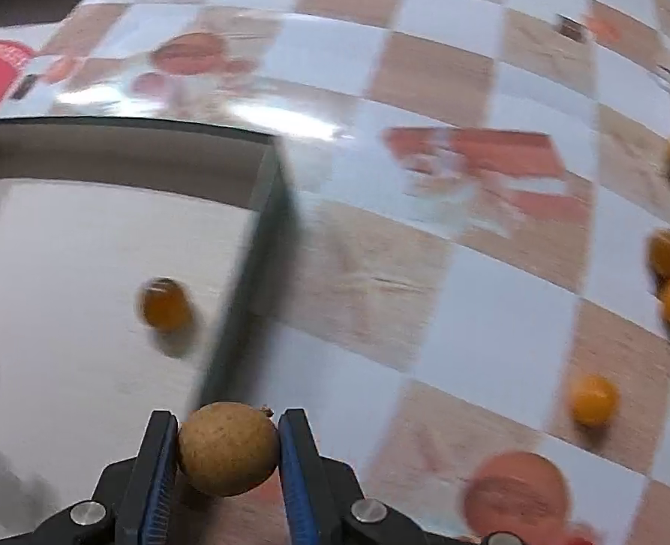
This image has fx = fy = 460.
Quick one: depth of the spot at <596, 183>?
21.2 cm

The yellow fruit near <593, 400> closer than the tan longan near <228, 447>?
no

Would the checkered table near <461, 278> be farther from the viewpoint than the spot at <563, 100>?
no

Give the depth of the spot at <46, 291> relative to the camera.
20.0 cm

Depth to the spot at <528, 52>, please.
24.5 cm

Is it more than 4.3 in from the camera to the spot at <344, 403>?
yes

